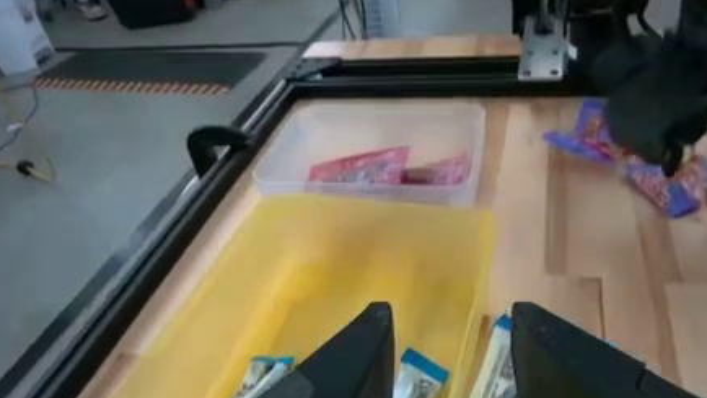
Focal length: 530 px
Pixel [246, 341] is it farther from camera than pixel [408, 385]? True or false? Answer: true
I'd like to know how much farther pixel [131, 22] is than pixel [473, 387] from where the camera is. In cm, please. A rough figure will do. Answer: I'd say 360 centimeters.
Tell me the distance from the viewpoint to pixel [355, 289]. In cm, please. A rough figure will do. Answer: Depth: 42 centimeters.
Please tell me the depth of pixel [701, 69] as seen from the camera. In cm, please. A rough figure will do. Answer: About 31 centimeters.
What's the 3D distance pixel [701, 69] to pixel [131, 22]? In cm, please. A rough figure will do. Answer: It comes to 418 centimeters.
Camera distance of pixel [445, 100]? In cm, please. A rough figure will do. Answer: Approximately 62 centimeters.
